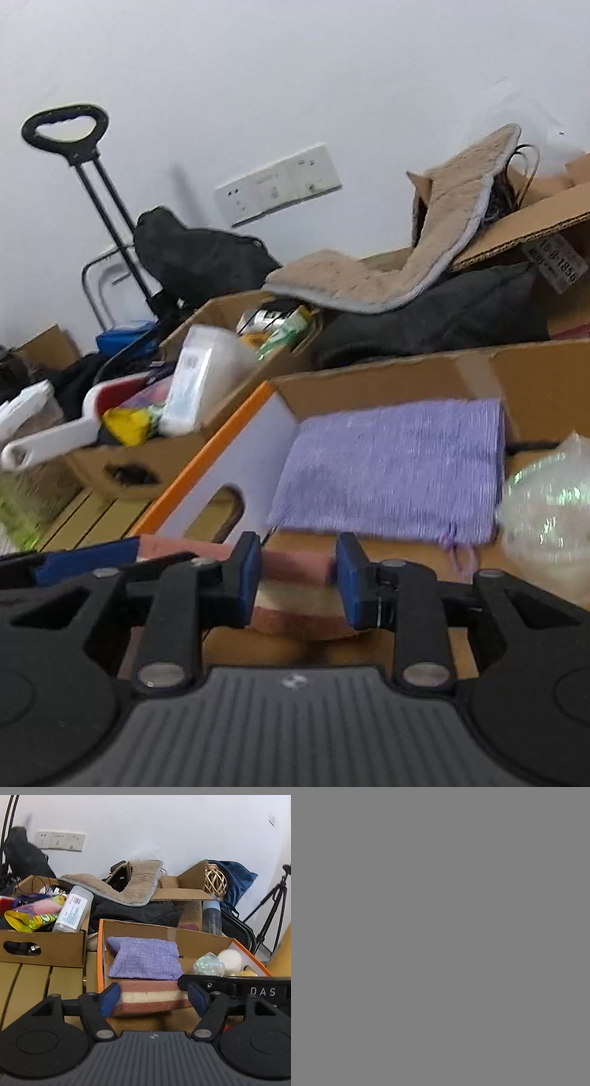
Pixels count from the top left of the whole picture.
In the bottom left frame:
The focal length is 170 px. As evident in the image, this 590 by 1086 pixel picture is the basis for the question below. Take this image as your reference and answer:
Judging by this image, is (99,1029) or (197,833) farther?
(197,833)

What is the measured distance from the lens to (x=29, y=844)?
1.400 ft

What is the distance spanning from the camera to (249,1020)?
5.8 centimetres

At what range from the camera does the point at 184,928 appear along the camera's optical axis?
526 mm

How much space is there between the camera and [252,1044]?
0.142 feet

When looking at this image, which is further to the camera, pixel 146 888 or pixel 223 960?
pixel 146 888

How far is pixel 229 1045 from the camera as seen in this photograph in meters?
0.047

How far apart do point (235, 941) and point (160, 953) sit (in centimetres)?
21.2

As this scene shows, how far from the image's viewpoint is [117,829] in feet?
2.140

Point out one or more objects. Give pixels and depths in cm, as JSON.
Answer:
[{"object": "slatted wooden table", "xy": [32, 985], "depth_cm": 20.3}, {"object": "orange-rimmed cardboard box", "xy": [100, 951], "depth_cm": 20.1}, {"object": "tripod", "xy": [274, 911], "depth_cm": 81.6}, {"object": "purple cloth", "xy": [144, 960], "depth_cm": 27.9}, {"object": "wicker ball", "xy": [215, 880], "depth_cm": 75.7}]

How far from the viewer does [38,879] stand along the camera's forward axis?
0.408 m

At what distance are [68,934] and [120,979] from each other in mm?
110

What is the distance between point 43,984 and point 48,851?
0.701m

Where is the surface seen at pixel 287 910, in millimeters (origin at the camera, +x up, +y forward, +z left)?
(365, 1409, -1643)

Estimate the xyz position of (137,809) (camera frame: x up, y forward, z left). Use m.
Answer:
(0.623, 0.616, 0.050)

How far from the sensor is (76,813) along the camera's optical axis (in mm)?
552

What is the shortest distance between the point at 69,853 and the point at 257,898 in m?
1.316

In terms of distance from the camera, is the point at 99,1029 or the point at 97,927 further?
the point at 97,927
